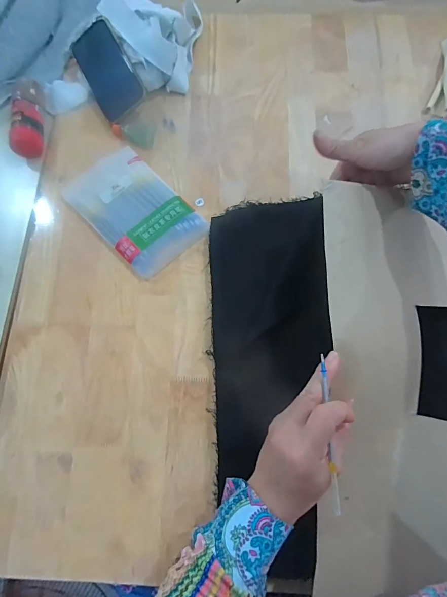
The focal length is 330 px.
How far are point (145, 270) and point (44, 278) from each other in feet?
0.431

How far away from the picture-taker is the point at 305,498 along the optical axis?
10.68 inches

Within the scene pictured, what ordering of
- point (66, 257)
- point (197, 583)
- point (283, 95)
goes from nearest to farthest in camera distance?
1. point (197, 583)
2. point (66, 257)
3. point (283, 95)

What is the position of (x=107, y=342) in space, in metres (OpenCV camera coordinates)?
(-0.143, 0.054, 0.410)

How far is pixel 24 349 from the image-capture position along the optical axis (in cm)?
41.0

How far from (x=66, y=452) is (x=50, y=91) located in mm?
509

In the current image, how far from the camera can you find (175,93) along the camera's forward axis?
506mm

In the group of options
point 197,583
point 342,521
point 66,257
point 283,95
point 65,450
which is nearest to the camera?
point 197,583

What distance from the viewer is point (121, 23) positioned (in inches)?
18.82

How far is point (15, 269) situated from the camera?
43.9 cm

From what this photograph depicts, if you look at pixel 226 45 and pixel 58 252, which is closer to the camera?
pixel 58 252

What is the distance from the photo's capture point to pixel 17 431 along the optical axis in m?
0.382

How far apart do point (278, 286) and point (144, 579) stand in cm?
34.0

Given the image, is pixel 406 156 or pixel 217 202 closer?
pixel 406 156

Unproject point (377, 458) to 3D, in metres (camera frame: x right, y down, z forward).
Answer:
(0.148, 0.154, 0.322)

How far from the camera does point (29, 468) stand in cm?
37.2

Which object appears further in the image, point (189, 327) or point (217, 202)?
point (217, 202)

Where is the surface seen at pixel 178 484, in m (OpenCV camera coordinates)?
(-0.050, 0.203, 0.365)

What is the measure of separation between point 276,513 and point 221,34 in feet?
2.181

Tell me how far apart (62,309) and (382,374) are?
0.373 metres

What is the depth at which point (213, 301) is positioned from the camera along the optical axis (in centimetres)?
40.9

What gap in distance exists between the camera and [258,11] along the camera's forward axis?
55.8cm

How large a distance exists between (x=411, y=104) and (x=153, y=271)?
448 millimetres
